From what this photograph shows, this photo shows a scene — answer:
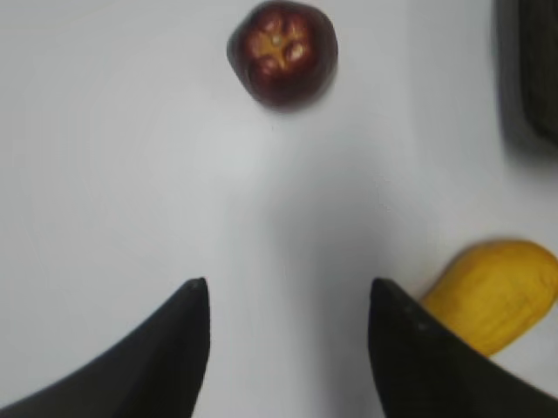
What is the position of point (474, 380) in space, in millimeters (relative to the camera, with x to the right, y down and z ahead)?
(32, 30, 71)

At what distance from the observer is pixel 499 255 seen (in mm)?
254

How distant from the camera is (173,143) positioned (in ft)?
0.98

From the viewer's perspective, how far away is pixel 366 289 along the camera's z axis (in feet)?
0.98

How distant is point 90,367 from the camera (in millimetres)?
77

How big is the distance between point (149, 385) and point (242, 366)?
25.0 centimetres

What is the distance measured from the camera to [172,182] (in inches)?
11.87

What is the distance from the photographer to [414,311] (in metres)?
0.10

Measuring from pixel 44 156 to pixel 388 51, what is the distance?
24.9 centimetres

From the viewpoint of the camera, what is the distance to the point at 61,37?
30.0cm

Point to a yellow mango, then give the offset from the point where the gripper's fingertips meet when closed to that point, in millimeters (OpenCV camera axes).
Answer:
(493, 297), offset (119, 25, 127)

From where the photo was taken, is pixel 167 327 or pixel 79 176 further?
pixel 79 176

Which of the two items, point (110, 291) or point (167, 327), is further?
point (110, 291)

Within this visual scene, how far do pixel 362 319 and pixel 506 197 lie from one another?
0.13m

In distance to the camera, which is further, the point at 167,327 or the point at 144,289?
the point at 144,289

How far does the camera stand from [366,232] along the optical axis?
11.72 inches

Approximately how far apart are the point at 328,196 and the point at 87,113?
17.8 centimetres

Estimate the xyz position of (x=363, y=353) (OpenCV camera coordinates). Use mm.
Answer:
(57, 111, 303)

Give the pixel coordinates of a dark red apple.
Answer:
(281,52)
